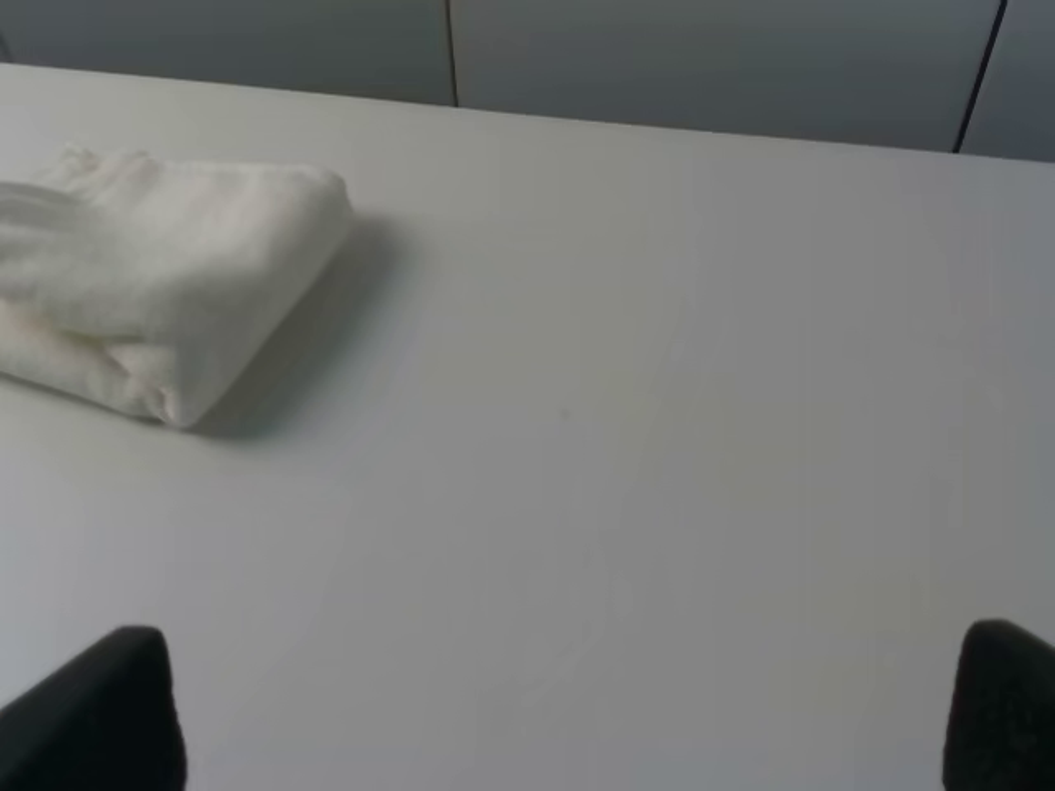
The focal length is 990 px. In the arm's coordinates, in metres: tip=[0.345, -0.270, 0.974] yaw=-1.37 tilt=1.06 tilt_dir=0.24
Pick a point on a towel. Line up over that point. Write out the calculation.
Towel: at (159, 279)
Going straight down, the gripper lands: below the picture
Error right in the picture ≈ -0.189 m
Error up in the picture ≈ 0.284 m
Picture right, in the arm's axes = (cos(yaw), sin(yaw)) = (cos(-1.37), sin(-1.37)) = (0.199, -0.980)
Picture up, in the arm's axes = (-sin(yaw), cos(yaw)) = (0.980, 0.199)
Move = error right × picture right + error up × picture up = -0.189 × (0.199, -0.980) + 0.284 × (0.980, 0.199) = (0.241, 0.242) m
Goal = tip + move = (0.345, -0.270) + (0.241, 0.242) = (0.586, -0.028) m
Distance to move = √(0.241² + 0.242²) = 0.342 m
Lined up before moving (within 0.02 m)? 0.342 ≥ 0.02, so no
